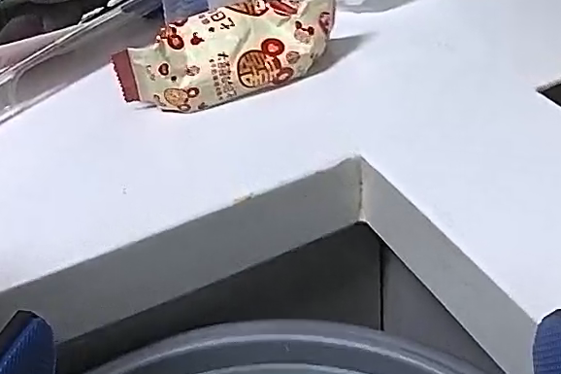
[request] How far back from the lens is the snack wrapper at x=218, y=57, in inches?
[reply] 10.8 in.
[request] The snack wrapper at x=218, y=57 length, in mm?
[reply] 108 mm.
